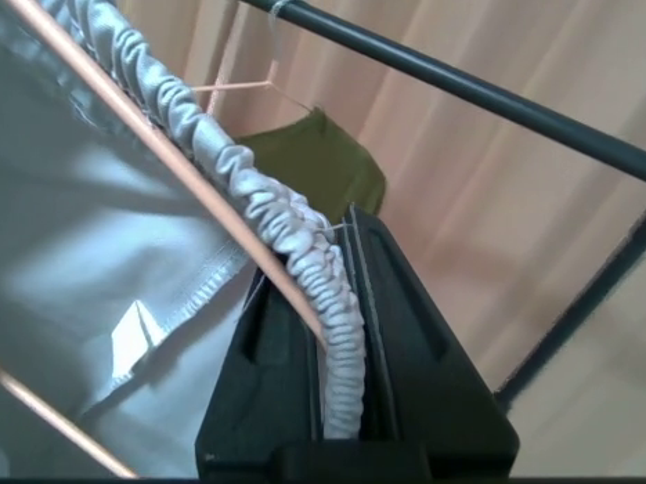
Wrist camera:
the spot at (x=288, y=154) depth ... 0.52 m
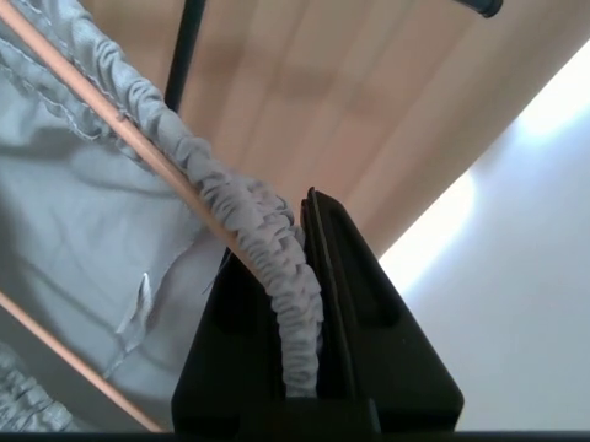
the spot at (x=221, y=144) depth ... 0.82 m
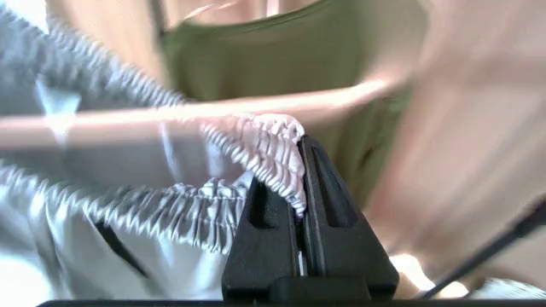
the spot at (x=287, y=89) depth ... 0.44 m
